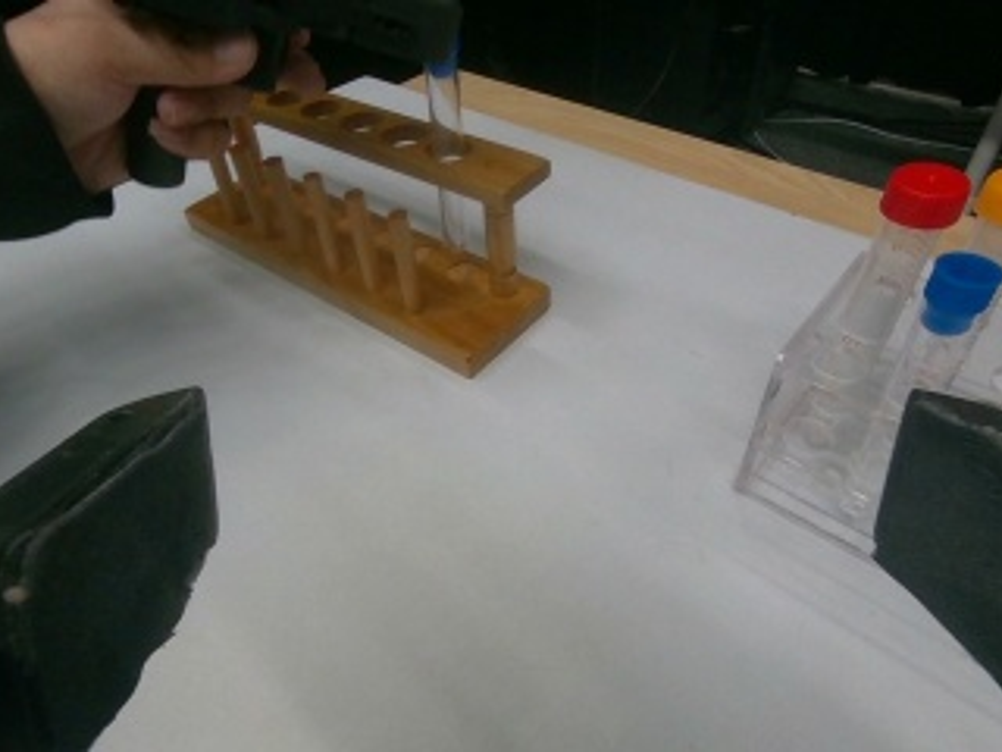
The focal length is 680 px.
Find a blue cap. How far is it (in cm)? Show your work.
Position in the image: (965, 277)
Endpoints: (938, 334), (977, 255)
Size in pixels = sqrt((977 - 938)^2 + (334 - 255)^2) = 88 px
True size: about 2.3 cm
Distance = focal length * true size / size in pixels = 680 * 2.3 / 88 = 17.8 cm
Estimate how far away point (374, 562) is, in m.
0.262
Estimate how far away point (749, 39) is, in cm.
152.3
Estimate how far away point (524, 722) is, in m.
0.216
